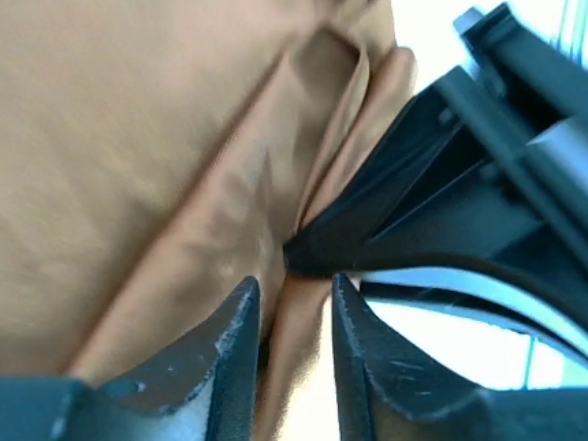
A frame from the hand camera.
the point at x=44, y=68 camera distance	14.1 centimetres
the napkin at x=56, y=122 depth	14.2 centimetres
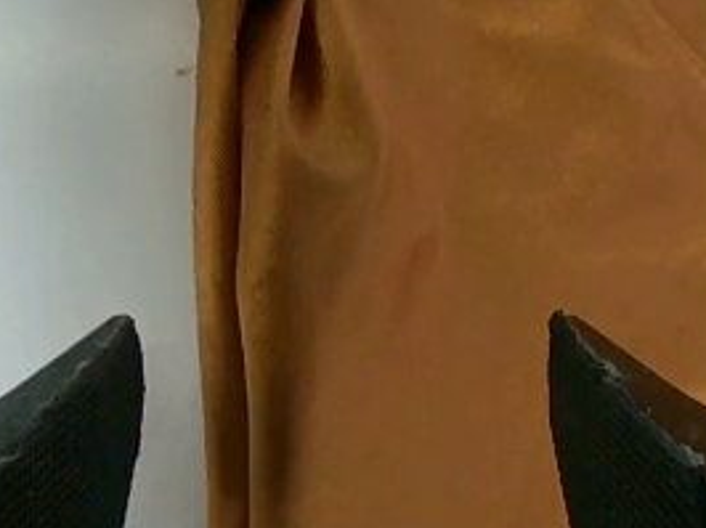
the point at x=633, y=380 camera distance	12.5 centimetres
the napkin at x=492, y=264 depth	20.5 centimetres
